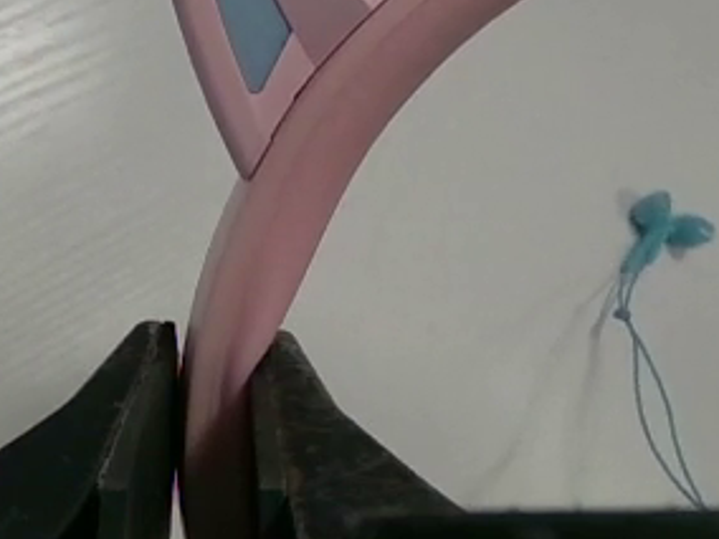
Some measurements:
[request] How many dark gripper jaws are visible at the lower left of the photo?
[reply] Two
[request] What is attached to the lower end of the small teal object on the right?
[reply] A thin looped cord
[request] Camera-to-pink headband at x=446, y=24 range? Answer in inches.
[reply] ~5.1 in
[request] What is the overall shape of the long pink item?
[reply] A curved band
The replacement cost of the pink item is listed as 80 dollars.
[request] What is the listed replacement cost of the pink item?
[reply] The listed replacement cost of the pink item is 80 dollars.
